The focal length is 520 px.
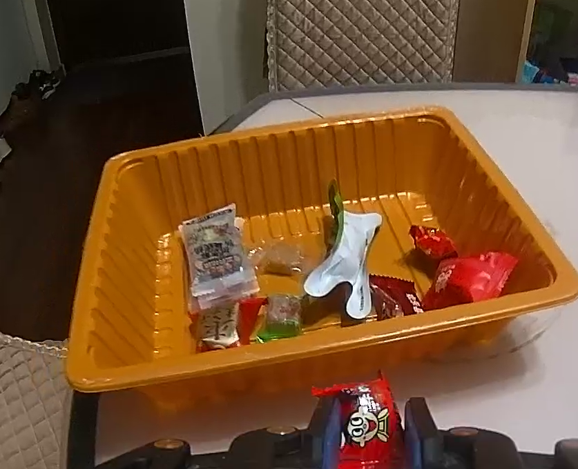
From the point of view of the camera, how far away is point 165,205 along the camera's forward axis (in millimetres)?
400

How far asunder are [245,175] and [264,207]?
0.102ft

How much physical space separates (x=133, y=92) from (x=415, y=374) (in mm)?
2564

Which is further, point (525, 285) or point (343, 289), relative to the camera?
point (343, 289)

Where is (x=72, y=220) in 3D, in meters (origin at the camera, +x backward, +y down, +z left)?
(-1.756, -0.064, 0.788)

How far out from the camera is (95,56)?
2.889 metres

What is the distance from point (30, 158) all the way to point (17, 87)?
0.647 m

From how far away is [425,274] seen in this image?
1.149 feet

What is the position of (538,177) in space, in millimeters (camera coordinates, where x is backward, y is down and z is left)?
(-438, -57, -230)

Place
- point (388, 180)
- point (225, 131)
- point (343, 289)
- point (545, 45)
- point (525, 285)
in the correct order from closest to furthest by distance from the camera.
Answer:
point (525, 285)
point (343, 289)
point (388, 180)
point (225, 131)
point (545, 45)

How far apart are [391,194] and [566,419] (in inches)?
9.06

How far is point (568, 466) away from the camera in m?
0.076

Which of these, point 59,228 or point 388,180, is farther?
point 59,228

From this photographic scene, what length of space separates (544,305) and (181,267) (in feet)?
0.830

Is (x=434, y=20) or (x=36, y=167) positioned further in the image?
(x=36, y=167)

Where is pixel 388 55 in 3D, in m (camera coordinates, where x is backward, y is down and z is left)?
(-1.141, -0.423, -0.220)

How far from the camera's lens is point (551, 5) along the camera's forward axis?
125.6cm

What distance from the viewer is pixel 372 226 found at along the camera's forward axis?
0.374 metres

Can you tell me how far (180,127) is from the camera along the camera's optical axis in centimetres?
216.2

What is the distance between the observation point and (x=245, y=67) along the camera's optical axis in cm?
142.1

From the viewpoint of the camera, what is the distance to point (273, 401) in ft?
0.946

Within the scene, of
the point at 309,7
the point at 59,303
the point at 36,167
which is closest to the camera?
the point at 309,7

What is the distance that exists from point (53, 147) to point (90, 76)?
80.3 cm
